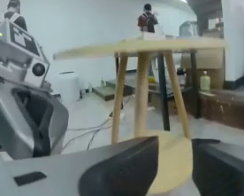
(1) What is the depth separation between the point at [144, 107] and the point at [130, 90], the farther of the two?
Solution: By about 231.2 cm.
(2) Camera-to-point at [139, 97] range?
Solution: Roughly 35.6 cm.
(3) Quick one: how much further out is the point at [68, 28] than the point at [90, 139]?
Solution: Depth difference is 151.4 cm.
